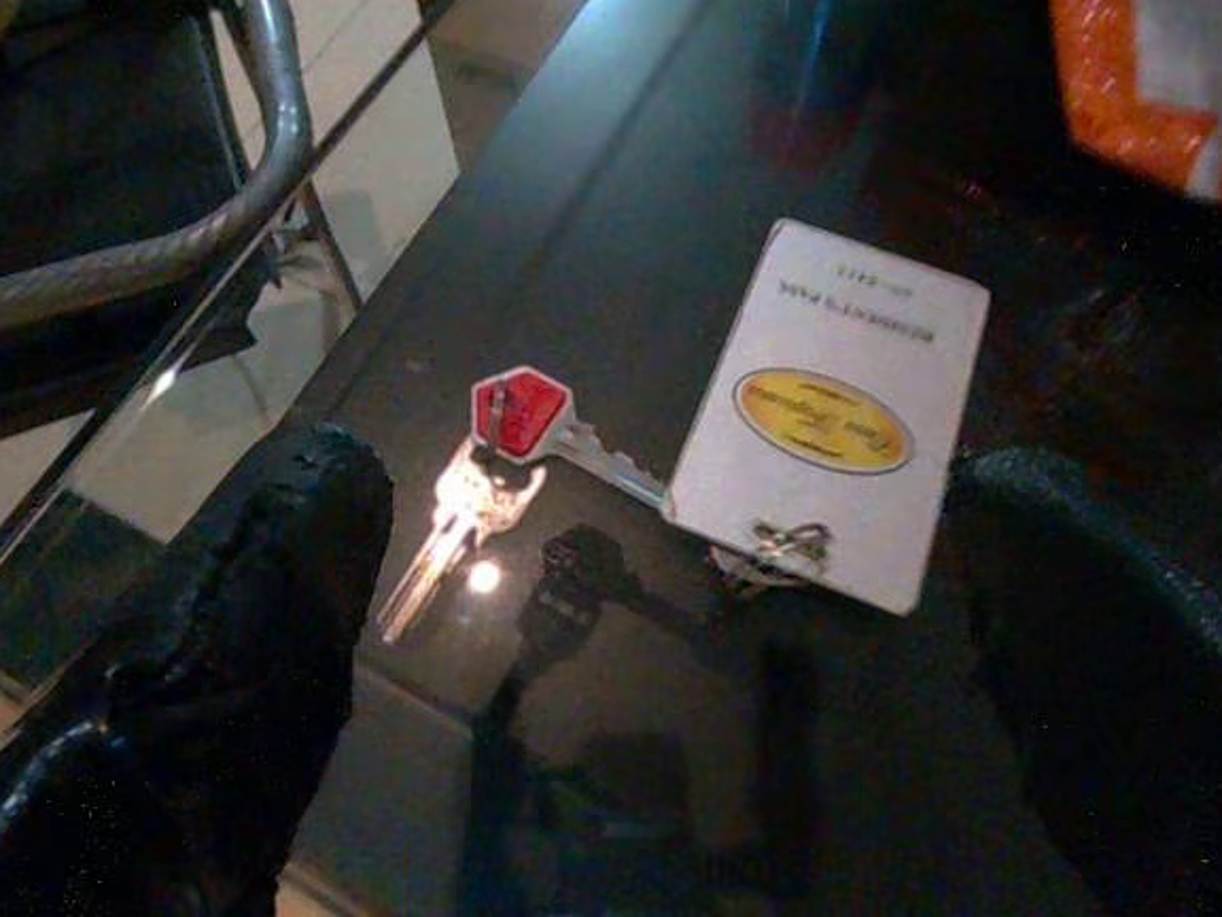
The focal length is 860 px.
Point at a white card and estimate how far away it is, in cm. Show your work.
Position in the image: (826, 423)
Edges: (715, 370), (951, 453)
Size in pixels = √((951 − 715)² + (453 − 370)²) = 250 px
True size ≈ 5.1 cm
Depth = focal length × true size ÷ size in pixels = 860 × 5.1 ÷ 250 = 17.5 cm
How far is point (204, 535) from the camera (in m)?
0.071
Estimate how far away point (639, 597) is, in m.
0.170
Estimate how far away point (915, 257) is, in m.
0.201
